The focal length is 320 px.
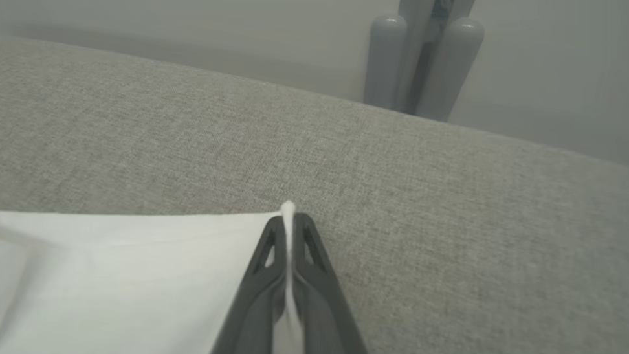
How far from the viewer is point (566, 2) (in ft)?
0.97

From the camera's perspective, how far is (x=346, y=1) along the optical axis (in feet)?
1.16

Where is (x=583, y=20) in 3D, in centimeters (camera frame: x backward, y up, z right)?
(-30.1, 13.9, 23.8)

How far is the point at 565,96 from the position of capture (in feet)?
1.19

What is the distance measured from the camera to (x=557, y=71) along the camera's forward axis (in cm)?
34.4

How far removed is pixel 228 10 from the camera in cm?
39.0

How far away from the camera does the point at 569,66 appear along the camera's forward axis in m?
0.34

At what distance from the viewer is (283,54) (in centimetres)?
40.8

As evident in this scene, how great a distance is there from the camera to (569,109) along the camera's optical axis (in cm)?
37.1

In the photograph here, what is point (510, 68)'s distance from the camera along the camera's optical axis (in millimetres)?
353

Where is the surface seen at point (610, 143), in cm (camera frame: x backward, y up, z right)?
(-37.7, 3.7, 33.1)

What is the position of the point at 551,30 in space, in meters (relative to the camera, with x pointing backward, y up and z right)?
(-0.317, 0.137, 0.220)
